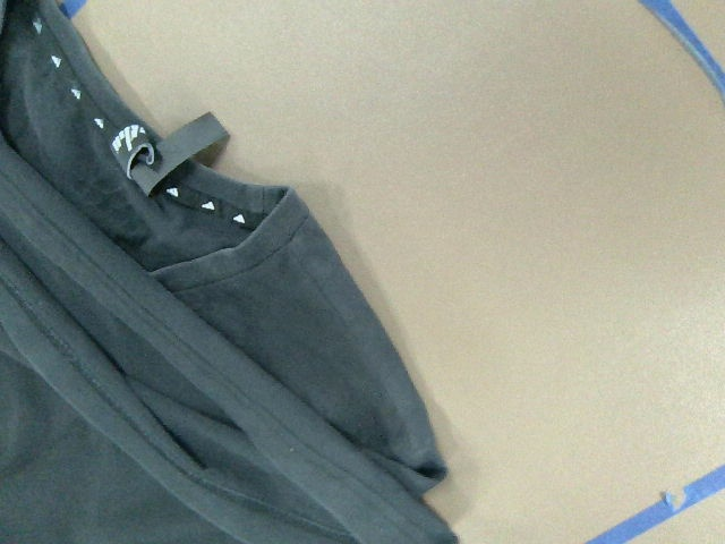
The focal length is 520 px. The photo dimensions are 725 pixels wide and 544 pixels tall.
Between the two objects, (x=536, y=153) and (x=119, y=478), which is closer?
(x=536, y=153)

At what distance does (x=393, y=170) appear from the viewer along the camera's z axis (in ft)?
0.870

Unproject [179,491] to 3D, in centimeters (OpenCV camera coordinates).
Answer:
(-10.3, 12.3, 29.1)

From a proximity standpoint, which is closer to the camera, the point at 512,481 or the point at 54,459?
the point at 512,481

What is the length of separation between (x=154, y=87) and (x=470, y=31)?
16.7cm

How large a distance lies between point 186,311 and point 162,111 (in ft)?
0.355

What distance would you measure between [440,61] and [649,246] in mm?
134

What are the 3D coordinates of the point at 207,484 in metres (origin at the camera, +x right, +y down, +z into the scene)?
(-0.086, 0.118, 0.289)

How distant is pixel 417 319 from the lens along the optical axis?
0.897 ft

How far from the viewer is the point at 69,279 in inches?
11.43

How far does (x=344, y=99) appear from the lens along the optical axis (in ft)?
0.868

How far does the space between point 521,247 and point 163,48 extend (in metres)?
0.213

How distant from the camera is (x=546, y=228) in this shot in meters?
0.256

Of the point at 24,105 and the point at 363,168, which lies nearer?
the point at 363,168

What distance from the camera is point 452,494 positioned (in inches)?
11.12

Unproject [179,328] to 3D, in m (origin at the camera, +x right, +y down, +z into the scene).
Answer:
(-0.099, 0.031, 0.282)

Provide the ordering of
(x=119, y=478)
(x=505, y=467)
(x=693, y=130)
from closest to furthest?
(x=693, y=130) < (x=505, y=467) < (x=119, y=478)

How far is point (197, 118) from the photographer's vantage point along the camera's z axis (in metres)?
0.276

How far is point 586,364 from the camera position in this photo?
26.1cm

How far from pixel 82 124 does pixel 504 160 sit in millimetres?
226

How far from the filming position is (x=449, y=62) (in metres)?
0.253

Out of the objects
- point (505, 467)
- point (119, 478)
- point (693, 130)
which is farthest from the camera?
point (119, 478)

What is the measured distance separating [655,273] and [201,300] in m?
0.231
